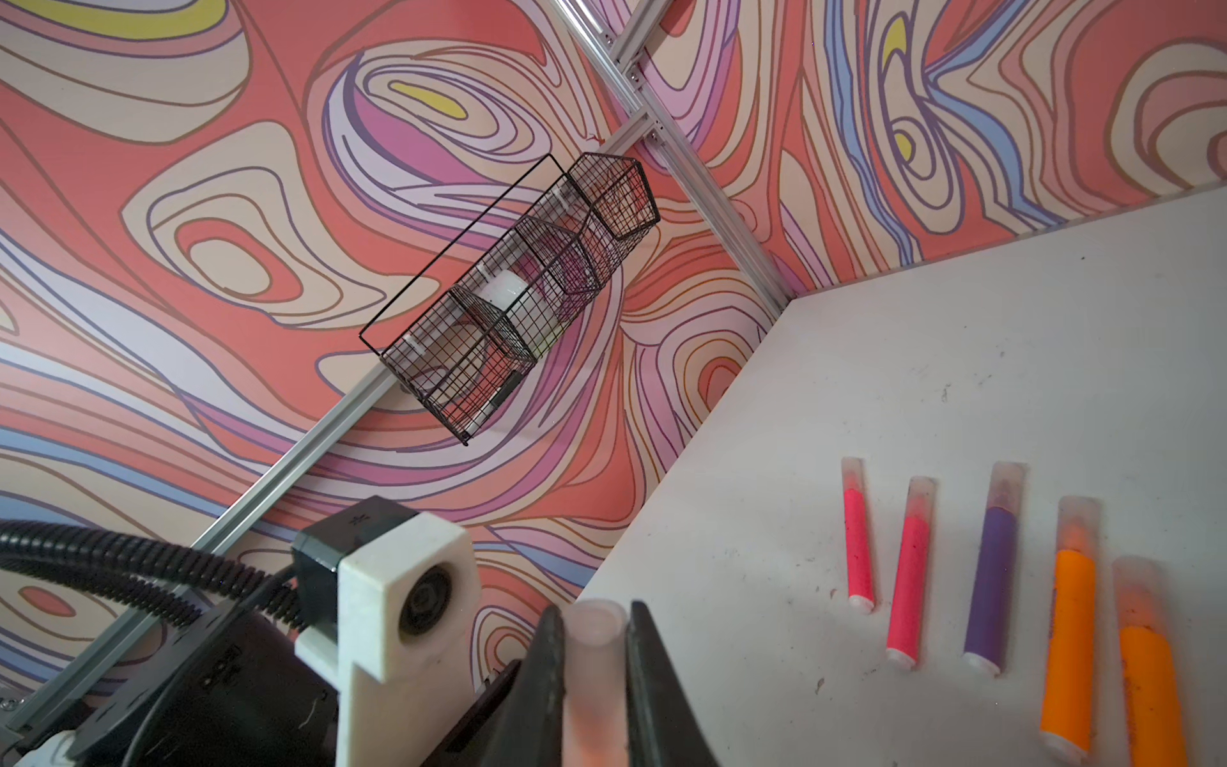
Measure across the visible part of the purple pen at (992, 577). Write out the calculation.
Physical size ≈ 13.5 cm
Edge pixels: (982, 670), (1005, 462)
Size in the image = √((1005 - 982)² + (670 - 462)²) = 209 px
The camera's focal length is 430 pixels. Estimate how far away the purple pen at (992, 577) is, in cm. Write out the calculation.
Depth = focal length × physical size / size in the image = 430 × 13.5 / 209 = 27.8 cm
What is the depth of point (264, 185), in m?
0.524
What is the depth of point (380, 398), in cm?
56.0
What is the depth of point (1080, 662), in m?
0.209
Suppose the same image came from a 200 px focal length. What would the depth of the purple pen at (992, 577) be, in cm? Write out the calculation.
Depth = focal length × physical size / size in the image = 200 × 13.5 / 209 = 12.9 cm
